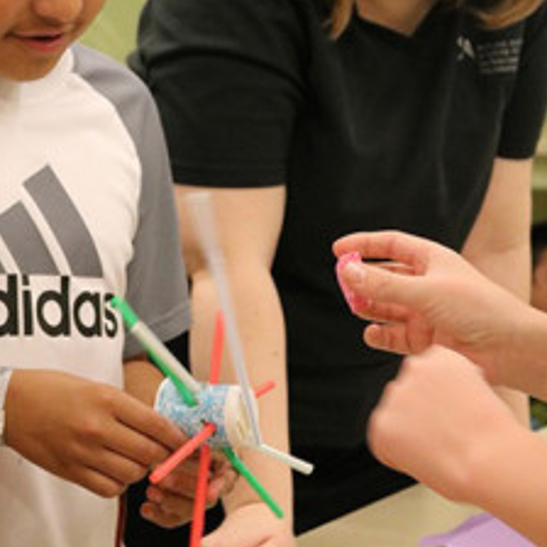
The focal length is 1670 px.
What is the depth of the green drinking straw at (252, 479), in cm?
128.1
